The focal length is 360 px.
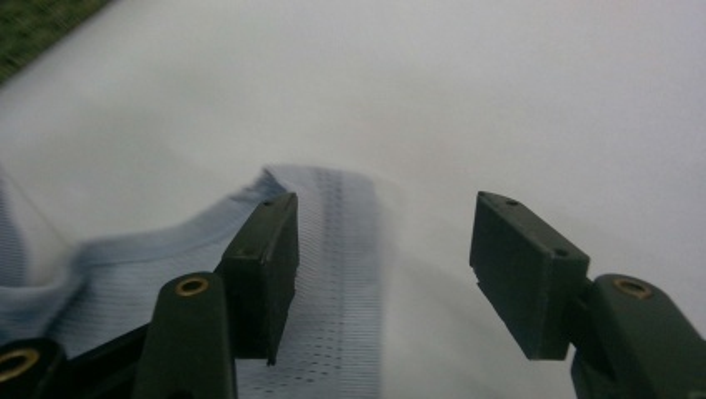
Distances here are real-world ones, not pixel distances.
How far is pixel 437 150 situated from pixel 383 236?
5.0 centimetres

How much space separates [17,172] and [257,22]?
177mm

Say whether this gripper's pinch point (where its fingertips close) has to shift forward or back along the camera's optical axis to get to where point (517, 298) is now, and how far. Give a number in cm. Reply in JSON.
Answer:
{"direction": "back", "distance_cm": 3.6}

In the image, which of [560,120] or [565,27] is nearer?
[560,120]

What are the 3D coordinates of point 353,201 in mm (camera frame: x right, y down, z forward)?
(1, 2, 165)

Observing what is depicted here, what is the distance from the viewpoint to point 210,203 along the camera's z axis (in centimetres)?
18.2

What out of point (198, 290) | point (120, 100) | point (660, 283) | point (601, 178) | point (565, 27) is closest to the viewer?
point (198, 290)

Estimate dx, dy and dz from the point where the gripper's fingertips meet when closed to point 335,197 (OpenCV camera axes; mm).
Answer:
(-16, -7, 55)

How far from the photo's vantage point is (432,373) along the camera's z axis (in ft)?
0.42

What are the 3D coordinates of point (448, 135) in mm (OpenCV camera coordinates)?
(46, -30, 174)

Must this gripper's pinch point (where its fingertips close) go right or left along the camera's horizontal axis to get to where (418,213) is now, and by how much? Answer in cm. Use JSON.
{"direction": "right", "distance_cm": 2.0}

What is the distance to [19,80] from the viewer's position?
26.8 cm

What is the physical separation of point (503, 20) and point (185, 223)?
0.667 feet

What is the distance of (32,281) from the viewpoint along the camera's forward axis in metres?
0.18

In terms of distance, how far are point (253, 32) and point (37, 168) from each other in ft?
0.52

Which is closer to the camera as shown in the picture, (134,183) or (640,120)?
(640,120)

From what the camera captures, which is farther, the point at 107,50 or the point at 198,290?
the point at 107,50

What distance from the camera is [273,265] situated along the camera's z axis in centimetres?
7.7

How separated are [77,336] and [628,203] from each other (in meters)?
0.24

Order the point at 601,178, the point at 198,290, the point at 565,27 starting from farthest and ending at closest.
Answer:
the point at 565,27 > the point at 601,178 > the point at 198,290

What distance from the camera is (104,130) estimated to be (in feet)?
0.73

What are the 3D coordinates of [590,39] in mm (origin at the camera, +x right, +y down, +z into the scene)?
(122, -82, 184)

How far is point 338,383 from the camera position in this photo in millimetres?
116

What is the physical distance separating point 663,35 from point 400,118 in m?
0.13

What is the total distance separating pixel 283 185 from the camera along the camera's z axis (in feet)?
0.57

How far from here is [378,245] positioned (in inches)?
6.07

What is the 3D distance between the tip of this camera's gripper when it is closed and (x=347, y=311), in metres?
0.05
